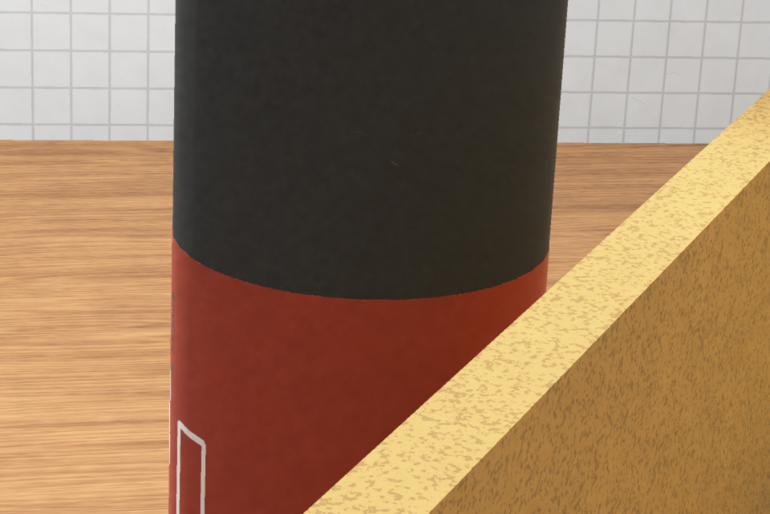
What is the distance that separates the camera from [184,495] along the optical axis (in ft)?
1.60

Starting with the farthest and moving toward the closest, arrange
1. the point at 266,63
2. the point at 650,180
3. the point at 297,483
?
1. the point at 650,180
2. the point at 297,483
3. the point at 266,63

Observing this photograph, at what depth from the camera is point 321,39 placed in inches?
16.92

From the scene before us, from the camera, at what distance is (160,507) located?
2.04 meters

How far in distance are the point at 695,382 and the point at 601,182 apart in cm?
280.0

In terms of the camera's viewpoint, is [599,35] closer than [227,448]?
No

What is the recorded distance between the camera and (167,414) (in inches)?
88.35

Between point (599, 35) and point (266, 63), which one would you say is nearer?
point (266, 63)

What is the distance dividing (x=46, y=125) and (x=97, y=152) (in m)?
0.10

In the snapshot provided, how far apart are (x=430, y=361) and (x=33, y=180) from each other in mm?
2580

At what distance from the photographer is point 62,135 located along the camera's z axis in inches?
124.72

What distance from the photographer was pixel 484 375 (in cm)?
24.5

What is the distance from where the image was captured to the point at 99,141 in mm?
3172

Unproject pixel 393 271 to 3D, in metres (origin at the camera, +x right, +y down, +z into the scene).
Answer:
(0.002, 0.003, 0.446)

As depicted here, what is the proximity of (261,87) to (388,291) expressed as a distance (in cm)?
5.1

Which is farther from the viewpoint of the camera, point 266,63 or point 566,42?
point 566,42

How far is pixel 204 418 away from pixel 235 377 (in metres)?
0.02

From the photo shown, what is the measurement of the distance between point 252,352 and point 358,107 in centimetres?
6.2

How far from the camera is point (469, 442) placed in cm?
22.7

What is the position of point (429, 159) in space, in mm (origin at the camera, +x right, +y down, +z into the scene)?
(9, -20, 439)

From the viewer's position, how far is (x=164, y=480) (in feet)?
6.87

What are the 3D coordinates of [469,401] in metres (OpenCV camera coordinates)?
(0.010, 0.016, 0.238)

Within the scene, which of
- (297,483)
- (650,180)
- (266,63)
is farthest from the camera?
(650,180)
